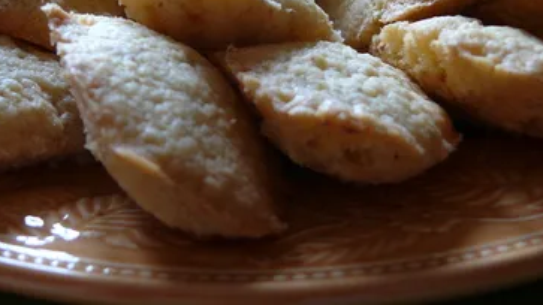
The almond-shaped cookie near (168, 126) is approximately 3.1 centimetres in width.
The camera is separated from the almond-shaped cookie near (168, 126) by 27.6 centimetres.
